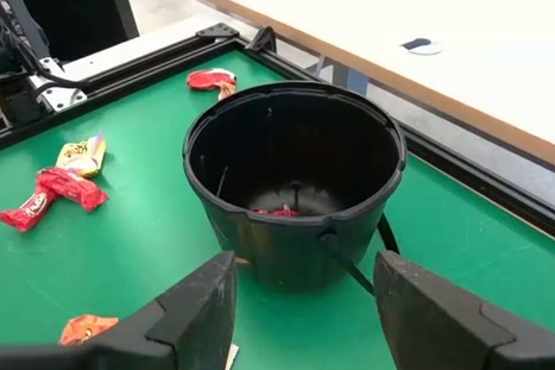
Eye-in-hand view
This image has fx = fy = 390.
[request] How far does the red sweet located at (71, 186) sit to either side of the jaws? Answer in millimeters. Format: JSON Use signs: + is right.
[reply] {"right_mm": -246}
[request] Determine how far the end effector tips are from the black bucket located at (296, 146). Answer in millimeters. Format: JSON
[reply] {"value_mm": 310}
[request] In the approach direction, what's the distance between the fingertips and the red sweet located at (71, 186)? Answer in millimeters. Format: JSON
[reply] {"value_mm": 339}
